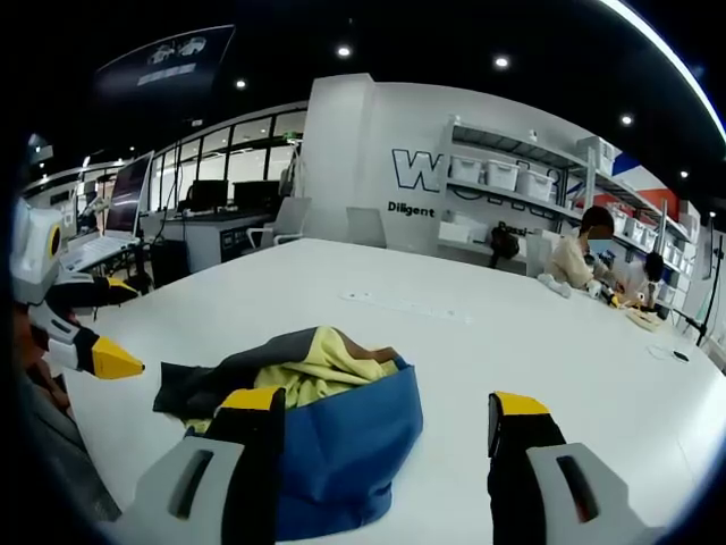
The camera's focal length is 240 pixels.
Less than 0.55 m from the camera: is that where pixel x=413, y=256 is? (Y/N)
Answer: N
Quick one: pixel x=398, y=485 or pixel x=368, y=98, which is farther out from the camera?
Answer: pixel x=368, y=98
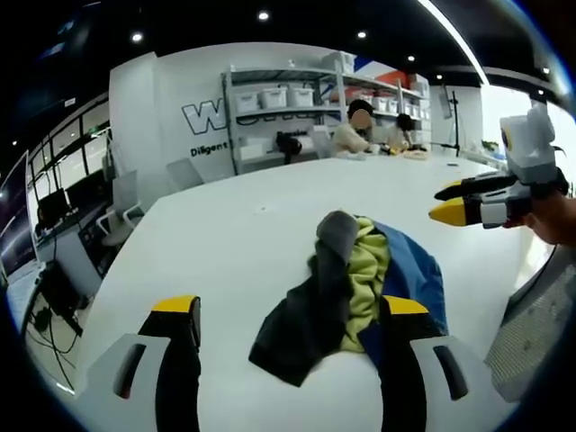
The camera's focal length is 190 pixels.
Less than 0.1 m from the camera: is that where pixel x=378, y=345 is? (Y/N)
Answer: N
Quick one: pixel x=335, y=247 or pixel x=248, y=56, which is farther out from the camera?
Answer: pixel x=248, y=56
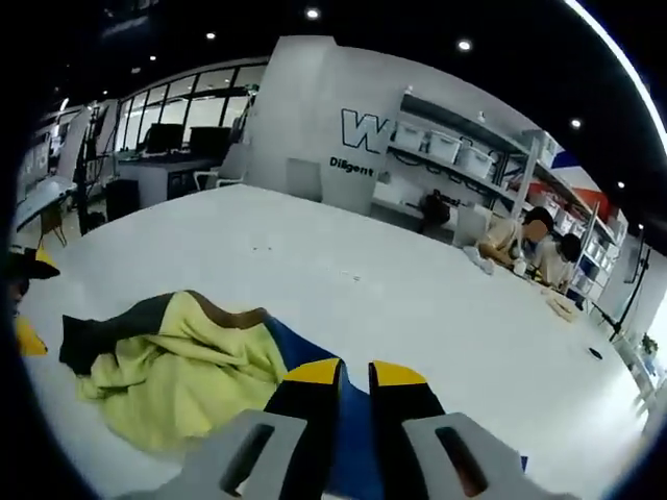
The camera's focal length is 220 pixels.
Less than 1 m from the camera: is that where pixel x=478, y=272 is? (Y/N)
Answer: Y
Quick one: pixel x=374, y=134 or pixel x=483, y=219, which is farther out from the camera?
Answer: pixel x=374, y=134
